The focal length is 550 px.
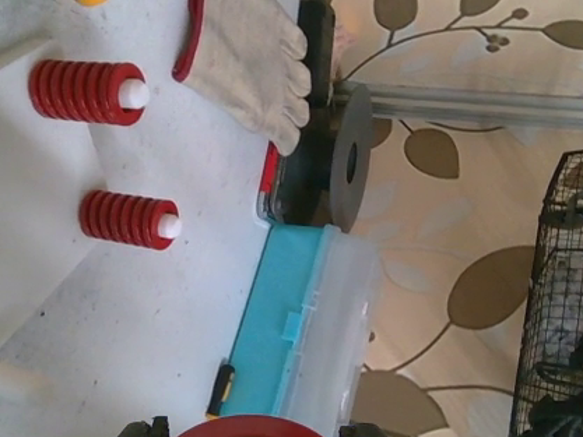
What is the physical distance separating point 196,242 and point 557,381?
1.242 ft

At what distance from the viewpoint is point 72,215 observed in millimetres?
312

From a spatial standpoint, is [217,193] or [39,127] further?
[217,193]

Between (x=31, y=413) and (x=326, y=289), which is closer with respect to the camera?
(x=31, y=413)

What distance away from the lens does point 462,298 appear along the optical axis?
2.404ft

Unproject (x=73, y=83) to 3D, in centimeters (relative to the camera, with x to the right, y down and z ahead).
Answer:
(-10.6, -6.5, 26.3)

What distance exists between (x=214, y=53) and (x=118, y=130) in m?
0.12

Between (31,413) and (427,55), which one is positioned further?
(427,55)

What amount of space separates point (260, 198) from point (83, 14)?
32.5 cm

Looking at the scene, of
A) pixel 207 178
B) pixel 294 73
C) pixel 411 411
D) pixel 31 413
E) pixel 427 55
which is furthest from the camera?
pixel 427 55

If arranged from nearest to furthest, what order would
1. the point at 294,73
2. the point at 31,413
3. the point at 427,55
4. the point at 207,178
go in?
the point at 31,413 → the point at 207,178 → the point at 294,73 → the point at 427,55

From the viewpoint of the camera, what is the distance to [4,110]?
25.9 cm

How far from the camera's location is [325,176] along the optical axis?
690mm

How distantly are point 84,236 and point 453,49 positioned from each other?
0.60 metres

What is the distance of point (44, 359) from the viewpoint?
0.32 meters

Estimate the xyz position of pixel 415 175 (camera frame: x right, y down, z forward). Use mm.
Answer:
(181, -62, 824)

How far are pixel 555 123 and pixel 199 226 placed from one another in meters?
0.55

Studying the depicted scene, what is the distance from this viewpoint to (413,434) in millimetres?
681

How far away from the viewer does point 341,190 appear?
2.374 ft

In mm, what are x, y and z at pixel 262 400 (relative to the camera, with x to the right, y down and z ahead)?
(-32, 198, 581)

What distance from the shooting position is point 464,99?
816 mm

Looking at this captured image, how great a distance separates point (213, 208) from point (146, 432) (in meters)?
0.44

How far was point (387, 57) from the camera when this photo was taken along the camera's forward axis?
80.2 cm
